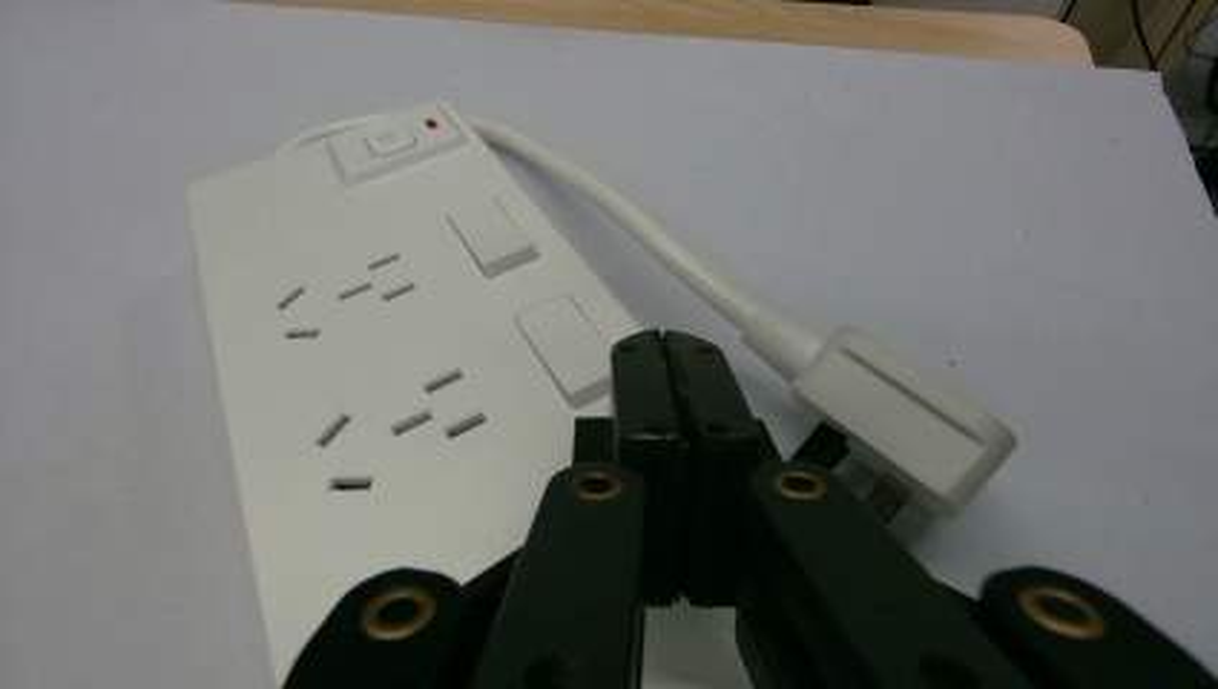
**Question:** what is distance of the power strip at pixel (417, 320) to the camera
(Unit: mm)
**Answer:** Around 140 mm.

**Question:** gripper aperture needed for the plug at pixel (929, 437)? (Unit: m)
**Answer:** Around 0.016 m.

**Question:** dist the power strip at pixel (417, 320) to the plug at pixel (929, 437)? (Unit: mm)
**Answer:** Around 105 mm.

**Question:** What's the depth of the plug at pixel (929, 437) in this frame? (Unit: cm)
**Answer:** Around 10.3 cm.

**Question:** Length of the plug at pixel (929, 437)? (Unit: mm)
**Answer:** Around 54 mm.

